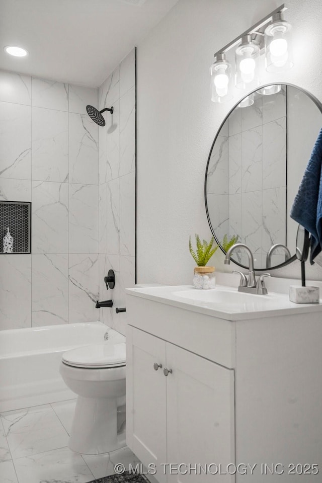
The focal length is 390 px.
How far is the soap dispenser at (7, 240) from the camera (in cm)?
311.5
